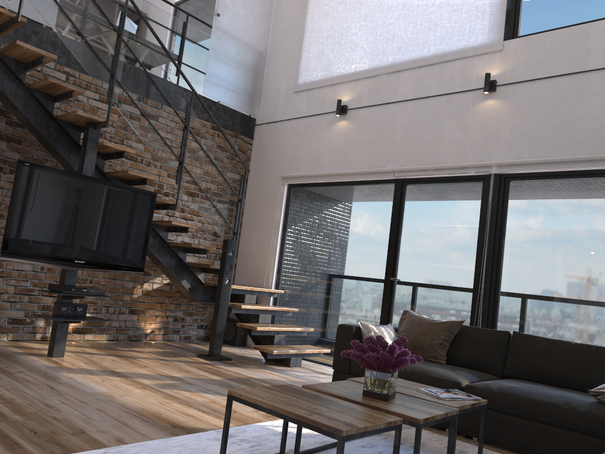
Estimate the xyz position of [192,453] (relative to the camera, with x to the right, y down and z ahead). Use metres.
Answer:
(-0.51, 1.02, 2.46)

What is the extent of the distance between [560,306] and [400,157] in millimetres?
2096

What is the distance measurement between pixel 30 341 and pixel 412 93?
14.7ft

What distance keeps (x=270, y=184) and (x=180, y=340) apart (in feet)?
7.20

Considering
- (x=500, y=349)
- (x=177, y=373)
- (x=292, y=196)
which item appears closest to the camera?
(x=500, y=349)

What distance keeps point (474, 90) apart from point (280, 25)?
3107mm

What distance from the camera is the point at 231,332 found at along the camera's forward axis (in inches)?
252

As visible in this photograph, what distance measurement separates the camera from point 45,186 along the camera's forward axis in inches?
161

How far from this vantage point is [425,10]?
547 cm

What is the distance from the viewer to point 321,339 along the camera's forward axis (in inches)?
229

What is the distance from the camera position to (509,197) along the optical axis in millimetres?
4690

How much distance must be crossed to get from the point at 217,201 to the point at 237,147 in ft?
5.43

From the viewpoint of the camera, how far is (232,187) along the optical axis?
17.9 feet

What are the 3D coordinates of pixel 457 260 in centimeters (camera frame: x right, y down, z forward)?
(146, 24, 492)

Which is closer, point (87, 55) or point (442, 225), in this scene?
point (87, 55)

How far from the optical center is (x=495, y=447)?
324 centimetres

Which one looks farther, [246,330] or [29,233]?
[246,330]

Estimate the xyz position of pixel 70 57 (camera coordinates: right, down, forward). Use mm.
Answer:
(-2280, -1739, 5137)

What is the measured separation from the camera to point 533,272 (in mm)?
4459

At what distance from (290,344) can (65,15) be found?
399cm

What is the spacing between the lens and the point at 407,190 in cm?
540

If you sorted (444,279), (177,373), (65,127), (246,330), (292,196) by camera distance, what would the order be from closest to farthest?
(177,373) < (65,127) < (444,279) < (246,330) < (292,196)

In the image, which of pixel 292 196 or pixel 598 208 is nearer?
pixel 598 208
